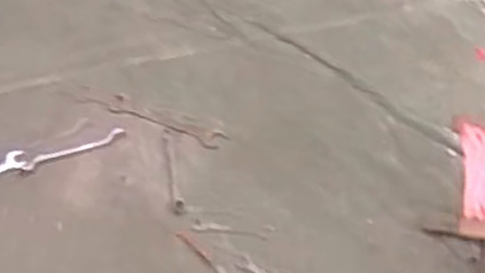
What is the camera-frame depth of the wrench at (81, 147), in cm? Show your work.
Opposite edges: (27, 166), (126, 131)
True span across the view: about 21.2 cm
Span in pixels = sqrt((126 - 27)^2 + (166 - 131)^2) = 105 px
Focal length: about 760 px
Distance = focal length * true span / span in pixels = 760 * 21.2 / 105 = 153.4 cm
